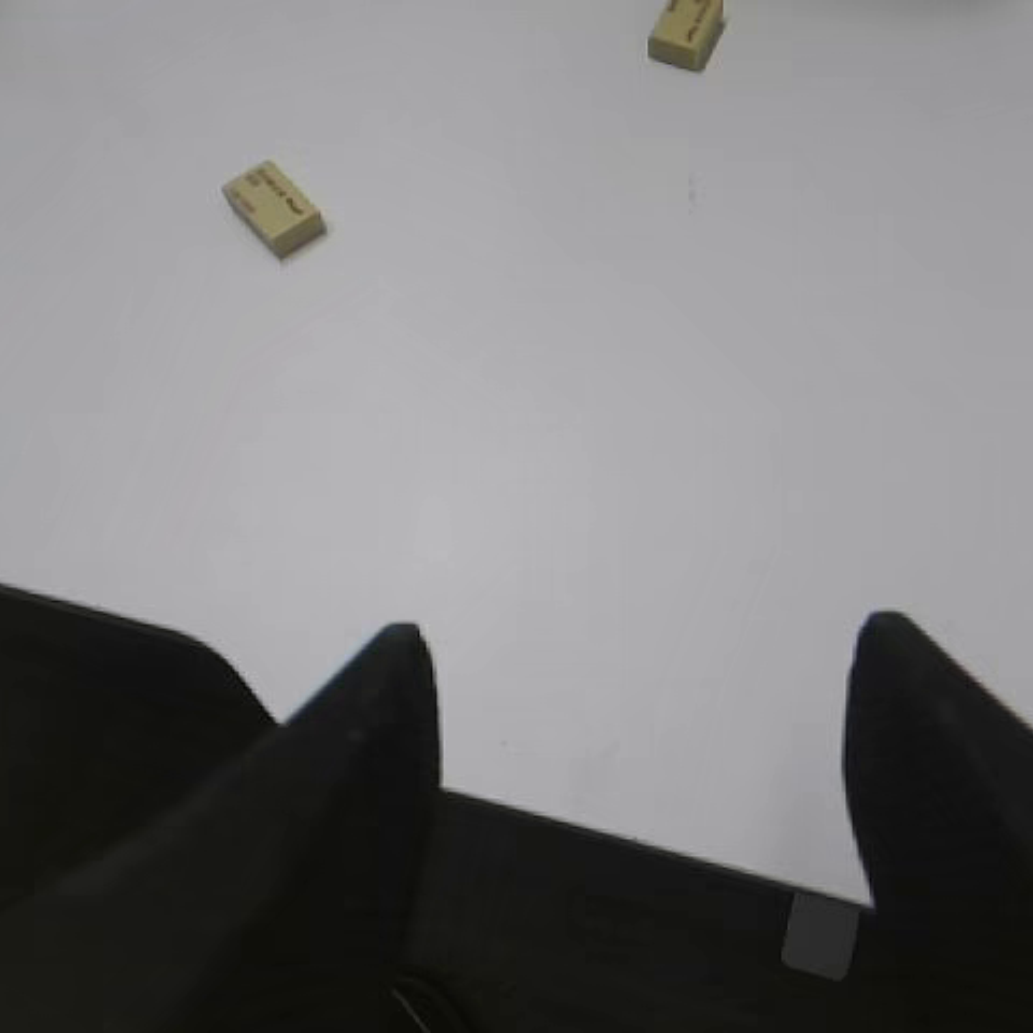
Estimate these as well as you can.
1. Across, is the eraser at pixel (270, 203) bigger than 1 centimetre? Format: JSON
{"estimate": true}
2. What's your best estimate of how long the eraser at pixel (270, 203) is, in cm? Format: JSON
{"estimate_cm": 3.4}
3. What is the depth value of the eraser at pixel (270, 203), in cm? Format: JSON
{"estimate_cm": 37.9}
